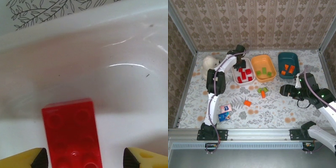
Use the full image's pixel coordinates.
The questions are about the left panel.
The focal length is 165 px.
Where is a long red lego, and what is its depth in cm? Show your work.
Location: (73, 150)
Opposite edges: (49, 154), (99, 146)
Size in pixels = √((99 - 49)² + (154 - 146)²) = 51 px
Physical size ≈ 3.0 cm
Depth = focal length × physical size / size in pixels = 165 × 3.0 / 51 = 9.7 cm
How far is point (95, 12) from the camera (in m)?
0.11
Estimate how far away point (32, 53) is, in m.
0.11
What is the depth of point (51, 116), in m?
0.10
